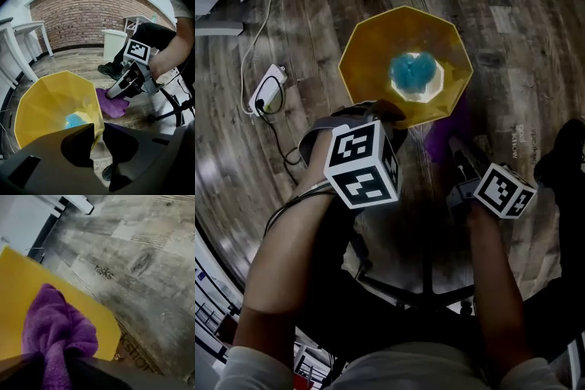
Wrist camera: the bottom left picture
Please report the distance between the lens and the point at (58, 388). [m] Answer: Looks like 0.077 metres.
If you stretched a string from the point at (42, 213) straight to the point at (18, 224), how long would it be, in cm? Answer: Approximately 29.1 centimetres.
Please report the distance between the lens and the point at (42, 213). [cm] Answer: Around 113.7 centimetres.
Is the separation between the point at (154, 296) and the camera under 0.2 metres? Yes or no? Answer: no
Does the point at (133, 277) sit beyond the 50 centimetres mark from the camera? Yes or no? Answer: no
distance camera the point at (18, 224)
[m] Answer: 1.050 metres from the camera.
